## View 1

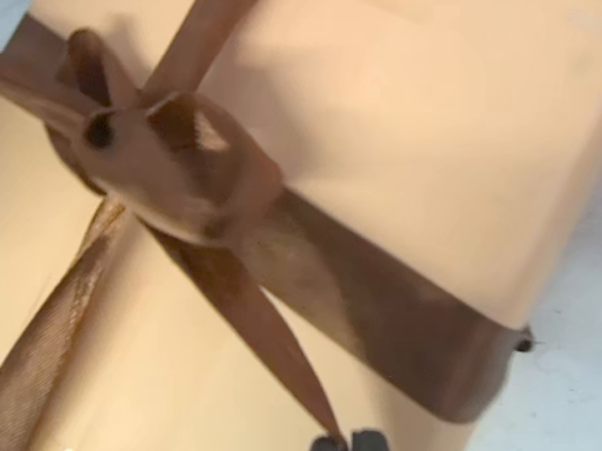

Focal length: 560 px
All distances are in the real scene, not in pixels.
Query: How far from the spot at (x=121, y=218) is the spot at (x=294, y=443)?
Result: 2.7in
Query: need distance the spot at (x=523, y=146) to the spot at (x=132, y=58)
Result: 4.1in
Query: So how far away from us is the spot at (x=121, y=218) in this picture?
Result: 5.9in
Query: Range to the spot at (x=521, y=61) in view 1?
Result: 4.5in
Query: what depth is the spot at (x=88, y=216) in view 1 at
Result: 6.0in
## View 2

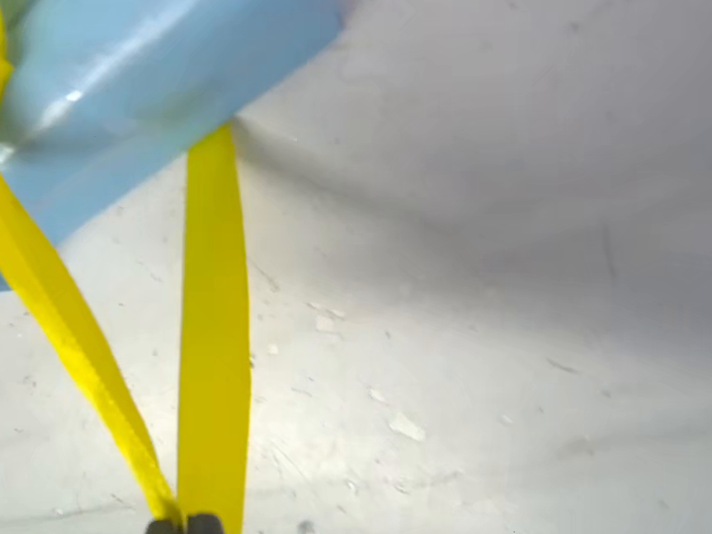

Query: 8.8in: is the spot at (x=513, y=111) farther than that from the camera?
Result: no
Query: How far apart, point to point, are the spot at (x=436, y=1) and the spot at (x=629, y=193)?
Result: 2.6in
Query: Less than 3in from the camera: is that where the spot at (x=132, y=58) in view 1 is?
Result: no
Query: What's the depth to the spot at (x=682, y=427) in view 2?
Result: 6.8in
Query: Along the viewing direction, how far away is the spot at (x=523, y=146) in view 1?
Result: 4.5in
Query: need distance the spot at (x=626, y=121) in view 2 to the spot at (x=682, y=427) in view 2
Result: 2.8in
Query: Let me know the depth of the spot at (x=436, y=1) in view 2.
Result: 6.4in
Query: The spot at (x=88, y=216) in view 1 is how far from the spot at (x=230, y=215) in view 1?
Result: 2.0in
